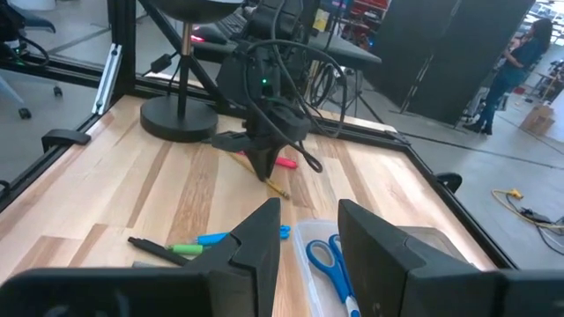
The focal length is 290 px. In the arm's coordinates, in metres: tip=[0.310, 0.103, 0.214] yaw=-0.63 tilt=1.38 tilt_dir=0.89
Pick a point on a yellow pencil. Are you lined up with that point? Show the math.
Yellow pencil: pixel (278, 190)
Going straight down, the gripper lands: below the picture
Offset right in the picture ≈ 0.049 m
Offset up in the picture ≈ 0.314 m
Picture right, in the arm's axes = (cos(yaw), sin(yaw)) = (cos(-0.63), sin(-0.63)) = (0.808, -0.589)
Picture up, in the arm's axes = (-sin(yaw), cos(yaw)) = (0.589, 0.808)
Move = offset right × picture right + offset up × picture up = 0.049 × (0.808, -0.589) + 0.314 × (0.589, 0.808) = (0.225, 0.225) m
New position = tip + move = (0.310, 0.103) + (0.225, 0.225) = (0.535, 0.328) m
Distance to move = √(0.225² + 0.225²) = 0.318 m
Lined up (within 0.02 m)? 0.318 ≥ 0.02, so no
